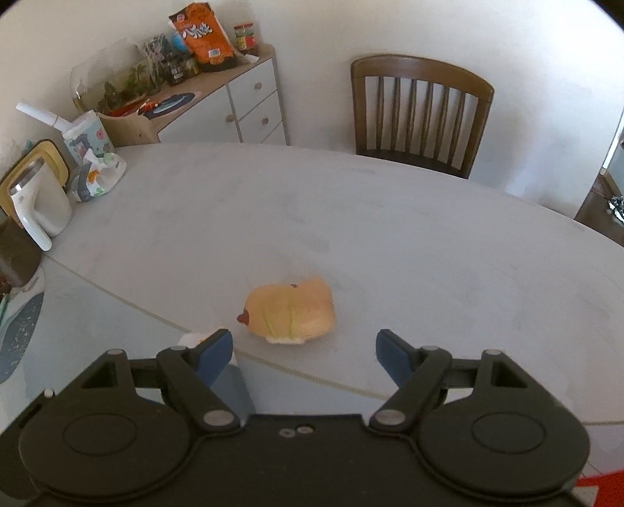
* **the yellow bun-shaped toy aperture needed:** 4.7 cm.
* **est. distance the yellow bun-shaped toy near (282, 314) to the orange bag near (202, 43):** 91.8 cm.
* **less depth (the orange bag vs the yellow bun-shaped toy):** The yellow bun-shaped toy.
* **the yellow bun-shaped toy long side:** 7.7 cm.
